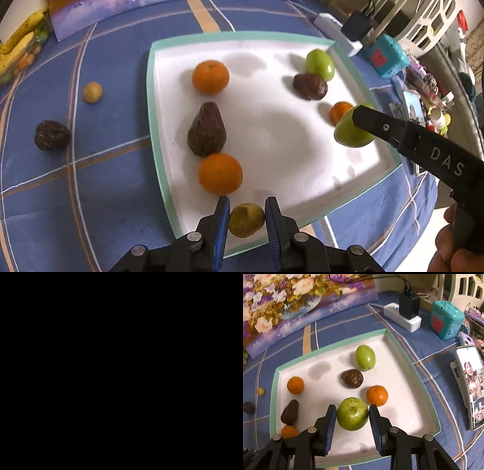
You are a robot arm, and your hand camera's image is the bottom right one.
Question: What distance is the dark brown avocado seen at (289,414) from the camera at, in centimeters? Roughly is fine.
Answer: 17 cm, roughly.

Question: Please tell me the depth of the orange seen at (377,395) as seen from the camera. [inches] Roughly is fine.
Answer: The orange seen at (377,395) sits about 7 in away.

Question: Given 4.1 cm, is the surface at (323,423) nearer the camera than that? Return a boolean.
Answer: false

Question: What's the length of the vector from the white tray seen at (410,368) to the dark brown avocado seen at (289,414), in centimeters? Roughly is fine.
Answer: My estimate is 23 cm.

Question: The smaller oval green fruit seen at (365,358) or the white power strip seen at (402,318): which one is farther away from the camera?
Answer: I'd go with the white power strip.

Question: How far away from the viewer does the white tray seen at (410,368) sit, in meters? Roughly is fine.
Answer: The camera is 0.20 m from the white tray seen at (410,368).

